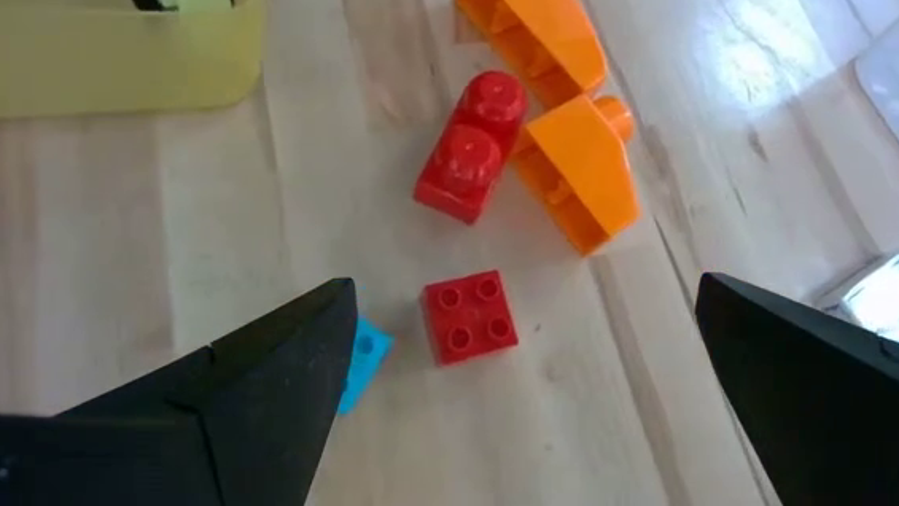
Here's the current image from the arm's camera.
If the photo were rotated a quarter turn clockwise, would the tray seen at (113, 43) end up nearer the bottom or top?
top

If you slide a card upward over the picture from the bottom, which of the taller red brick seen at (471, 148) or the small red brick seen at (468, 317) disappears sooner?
the small red brick

